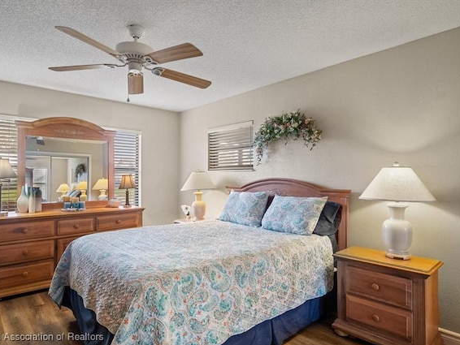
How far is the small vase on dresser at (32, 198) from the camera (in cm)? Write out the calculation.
Endpoints: (31, 187), (31, 213)
Physical size ≈ 32.1 cm
Apparent size = 213 - 187 = 26 px
Focal length ≈ 290 px
Distance = focal length × physical size / apparent size = 290 × 32.1 / 26 = 358.0 cm
